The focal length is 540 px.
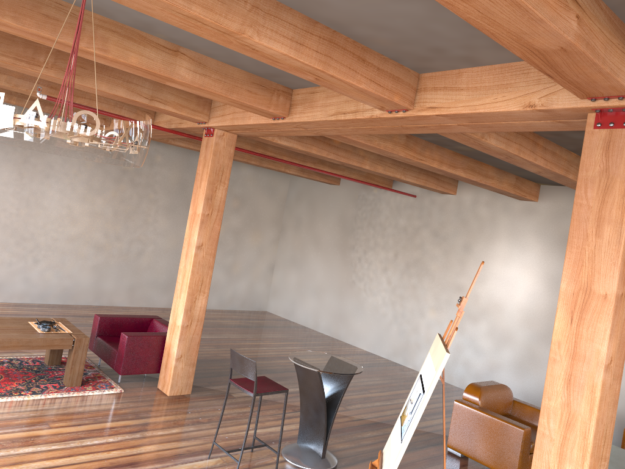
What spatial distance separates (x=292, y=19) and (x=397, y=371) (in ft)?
23.9

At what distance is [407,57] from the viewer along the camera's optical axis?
11.8 feet

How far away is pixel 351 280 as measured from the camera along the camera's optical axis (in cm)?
1091

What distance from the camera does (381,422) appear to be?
21.2ft

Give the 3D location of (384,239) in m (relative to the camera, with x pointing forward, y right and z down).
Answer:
(10.42, 1.38, 0.58)

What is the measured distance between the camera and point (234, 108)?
575 cm

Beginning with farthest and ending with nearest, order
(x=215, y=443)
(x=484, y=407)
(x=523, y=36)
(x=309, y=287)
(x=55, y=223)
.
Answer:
1. (x=309, y=287)
2. (x=55, y=223)
3. (x=484, y=407)
4. (x=215, y=443)
5. (x=523, y=36)

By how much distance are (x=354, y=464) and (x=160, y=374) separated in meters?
2.50

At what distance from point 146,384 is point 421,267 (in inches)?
205

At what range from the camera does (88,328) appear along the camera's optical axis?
332 inches

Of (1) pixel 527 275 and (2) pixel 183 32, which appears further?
(1) pixel 527 275

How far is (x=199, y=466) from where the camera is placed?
15.0 feet

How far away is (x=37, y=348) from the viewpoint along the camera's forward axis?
5570 millimetres

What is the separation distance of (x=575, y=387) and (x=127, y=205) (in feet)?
29.6

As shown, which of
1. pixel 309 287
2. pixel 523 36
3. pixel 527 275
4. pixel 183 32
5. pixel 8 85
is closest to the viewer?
pixel 8 85

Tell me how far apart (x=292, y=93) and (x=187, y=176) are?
6.59 meters

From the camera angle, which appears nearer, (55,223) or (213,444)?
(213,444)

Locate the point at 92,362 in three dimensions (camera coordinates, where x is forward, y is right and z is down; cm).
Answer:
(677, -276, 191)

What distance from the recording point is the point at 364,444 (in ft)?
18.7

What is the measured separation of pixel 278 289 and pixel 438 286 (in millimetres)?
4445

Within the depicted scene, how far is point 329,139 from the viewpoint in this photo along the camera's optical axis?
7.33 meters

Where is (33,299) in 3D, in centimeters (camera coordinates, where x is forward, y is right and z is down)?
(945, -487, 157)

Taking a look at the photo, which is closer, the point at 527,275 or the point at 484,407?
the point at 484,407
